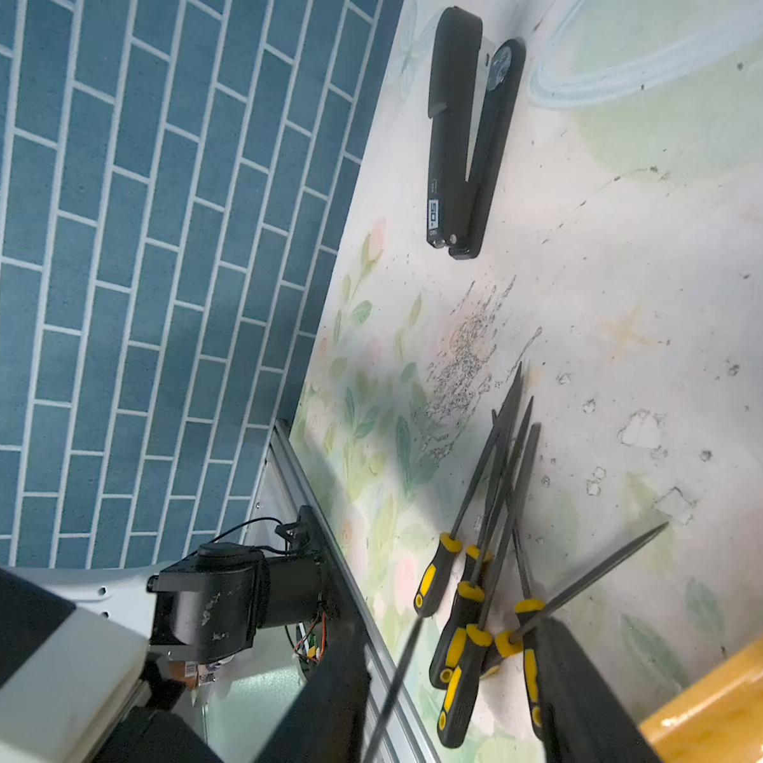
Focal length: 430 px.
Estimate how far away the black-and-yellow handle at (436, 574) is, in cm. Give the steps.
Actual size ≈ 6.0 cm
Opposite edges: (420, 617), (451, 537)
Size in pixels = √((451 - 420)² + (617 - 537)²) = 86 px
Depth = focal length · actual size / size in pixels = 430 · 6.0 / 86 = 30.0 cm
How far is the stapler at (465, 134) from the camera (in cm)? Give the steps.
Actual size ≈ 5.6 cm
Opposite edges: (432, 128), (505, 143)
Size in pixels = √((505 - 432)² + (143 - 128)²) = 75 px
Depth = focal length · actual size / size in pixels = 430 · 5.6 / 75 = 32.1 cm
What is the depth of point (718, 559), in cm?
17.6
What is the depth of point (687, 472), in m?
0.190
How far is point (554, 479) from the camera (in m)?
0.246
